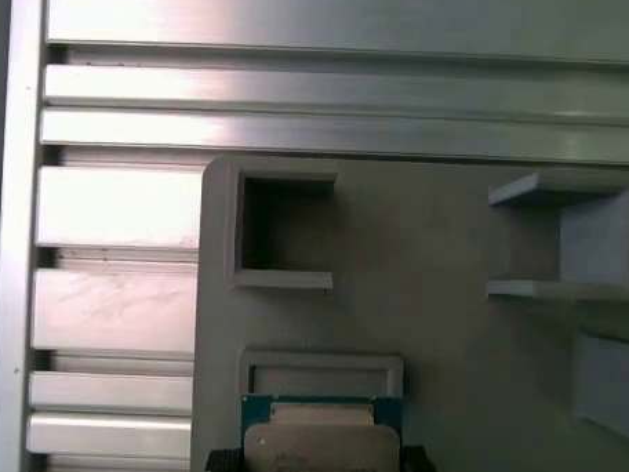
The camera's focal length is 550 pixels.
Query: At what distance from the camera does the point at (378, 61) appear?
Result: 21.8 cm
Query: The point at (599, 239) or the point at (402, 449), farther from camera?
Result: the point at (599, 239)
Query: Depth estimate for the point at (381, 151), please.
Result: 21.5 cm
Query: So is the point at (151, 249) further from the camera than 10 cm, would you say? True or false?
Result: true
